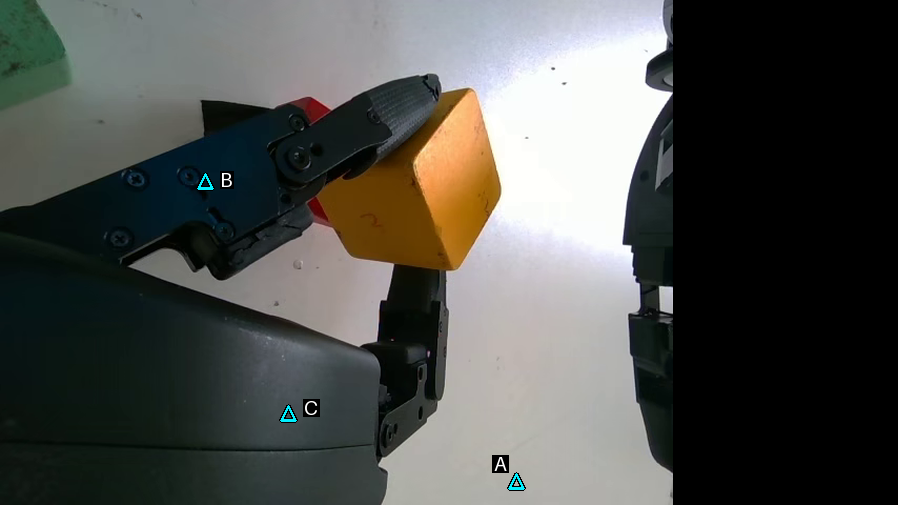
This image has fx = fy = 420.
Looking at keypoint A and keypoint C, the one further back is keypoint A.
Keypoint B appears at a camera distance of 8.1 centimeters.
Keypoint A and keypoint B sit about 45.4 centimeters from each other.
